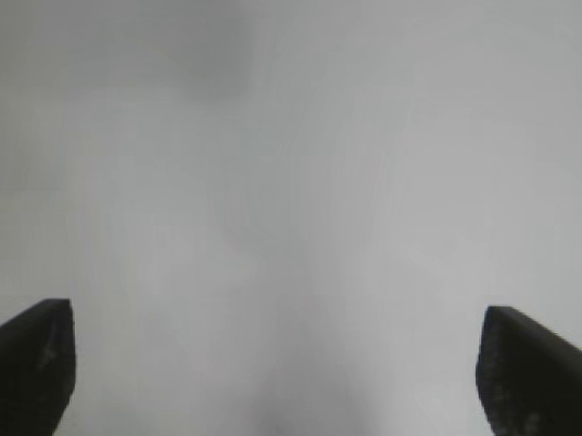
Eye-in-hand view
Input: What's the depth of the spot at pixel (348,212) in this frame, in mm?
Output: 302 mm
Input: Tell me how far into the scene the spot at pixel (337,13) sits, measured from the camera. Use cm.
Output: 27.5 cm
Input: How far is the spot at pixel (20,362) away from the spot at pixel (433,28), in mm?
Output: 246 mm
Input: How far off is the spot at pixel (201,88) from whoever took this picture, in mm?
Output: 284 mm
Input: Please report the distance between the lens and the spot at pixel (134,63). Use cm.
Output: 28.0 cm
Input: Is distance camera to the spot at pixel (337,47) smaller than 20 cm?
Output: nope
